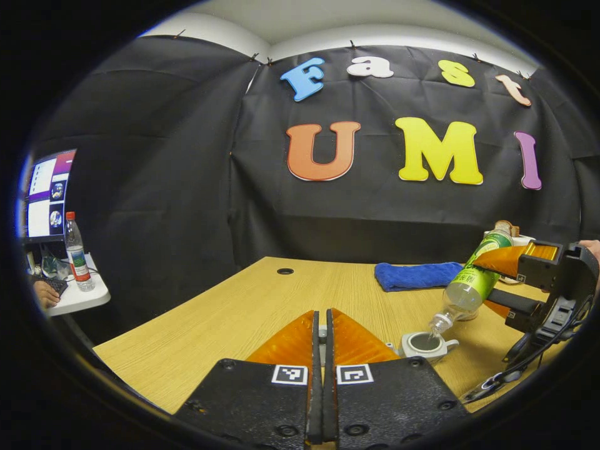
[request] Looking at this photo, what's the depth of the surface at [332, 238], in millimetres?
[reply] about 734 mm
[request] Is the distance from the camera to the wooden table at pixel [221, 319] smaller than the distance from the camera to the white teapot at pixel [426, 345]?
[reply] no
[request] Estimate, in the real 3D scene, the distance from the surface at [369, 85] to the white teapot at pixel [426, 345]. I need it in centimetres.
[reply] about 102.1 cm
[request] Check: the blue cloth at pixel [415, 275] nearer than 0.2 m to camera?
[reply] no
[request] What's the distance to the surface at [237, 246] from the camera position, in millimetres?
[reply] about 875 mm
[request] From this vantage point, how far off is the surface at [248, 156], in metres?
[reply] about 0.835 m
